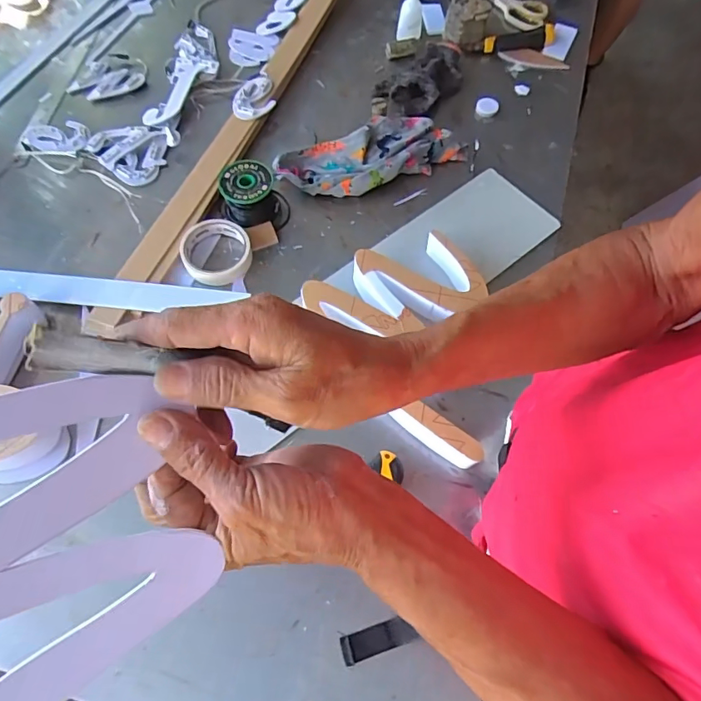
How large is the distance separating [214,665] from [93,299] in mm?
435

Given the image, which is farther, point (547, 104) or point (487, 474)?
point (547, 104)

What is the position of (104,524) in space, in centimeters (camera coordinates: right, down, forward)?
(-12.0, 8.5, 23.9)

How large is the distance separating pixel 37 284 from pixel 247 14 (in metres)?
0.649

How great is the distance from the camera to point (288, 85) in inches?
31.34

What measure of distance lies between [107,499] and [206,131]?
67.4 cm

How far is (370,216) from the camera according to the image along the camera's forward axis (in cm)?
69.9

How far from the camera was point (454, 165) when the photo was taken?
745 mm

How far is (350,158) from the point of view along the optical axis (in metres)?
0.692

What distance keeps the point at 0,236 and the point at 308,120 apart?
47.1 centimetres

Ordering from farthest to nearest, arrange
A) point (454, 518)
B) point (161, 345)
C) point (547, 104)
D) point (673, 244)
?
1. point (547, 104)
2. point (454, 518)
3. point (673, 244)
4. point (161, 345)

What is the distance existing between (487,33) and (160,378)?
0.903m

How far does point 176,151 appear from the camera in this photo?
749 mm

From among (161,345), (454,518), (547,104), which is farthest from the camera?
(547,104)

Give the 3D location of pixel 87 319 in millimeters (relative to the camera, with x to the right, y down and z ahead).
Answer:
(-326, -39, 607)

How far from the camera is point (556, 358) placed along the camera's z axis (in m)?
0.331

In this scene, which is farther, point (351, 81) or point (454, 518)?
point (351, 81)

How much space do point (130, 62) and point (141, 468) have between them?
2.678 ft

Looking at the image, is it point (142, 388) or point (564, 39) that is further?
point (564, 39)

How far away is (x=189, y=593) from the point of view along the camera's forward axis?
250 millimetres

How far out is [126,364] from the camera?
9.47 inches

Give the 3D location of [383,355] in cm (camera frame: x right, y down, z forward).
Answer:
(1.7, 0.2, 25.0)

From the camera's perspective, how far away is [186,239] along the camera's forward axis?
646 mm
